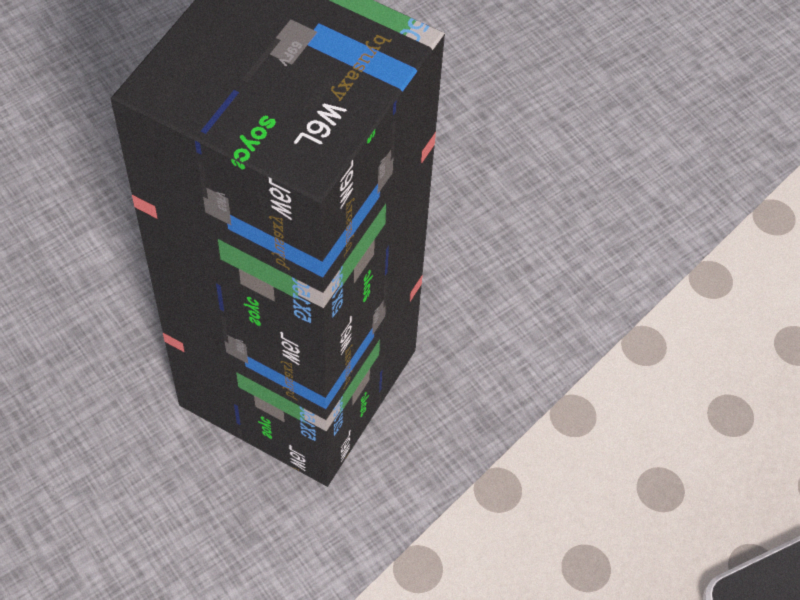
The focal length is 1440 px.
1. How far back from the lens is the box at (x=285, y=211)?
41.2 centimeters
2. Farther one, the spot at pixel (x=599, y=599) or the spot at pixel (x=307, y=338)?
the spot at pixel (x=599, y=599)
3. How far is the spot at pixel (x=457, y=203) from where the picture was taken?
64.3 centimeters
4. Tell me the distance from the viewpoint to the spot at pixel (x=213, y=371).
53.8 centimeters
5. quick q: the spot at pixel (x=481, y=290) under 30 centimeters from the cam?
no
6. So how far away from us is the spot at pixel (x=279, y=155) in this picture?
40.4 centimeters
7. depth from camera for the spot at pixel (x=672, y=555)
56.3 centimeters
